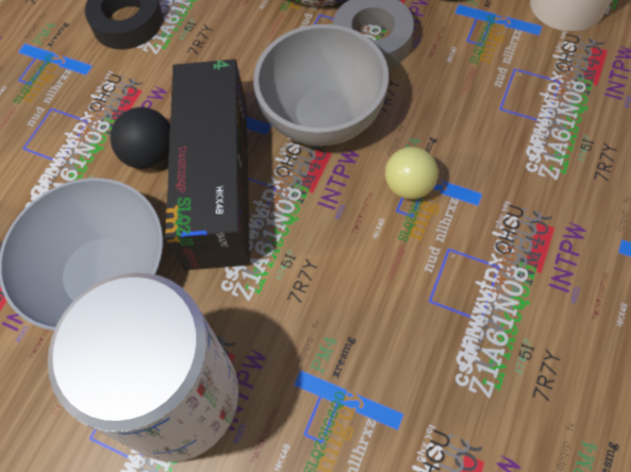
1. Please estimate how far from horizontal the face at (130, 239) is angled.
44°
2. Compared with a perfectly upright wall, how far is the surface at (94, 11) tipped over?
90°
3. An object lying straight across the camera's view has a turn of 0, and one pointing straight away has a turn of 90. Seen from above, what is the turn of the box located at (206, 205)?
86°
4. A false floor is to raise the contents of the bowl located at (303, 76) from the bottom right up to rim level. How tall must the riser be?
4.1 centimeters
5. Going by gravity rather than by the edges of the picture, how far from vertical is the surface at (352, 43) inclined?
6°
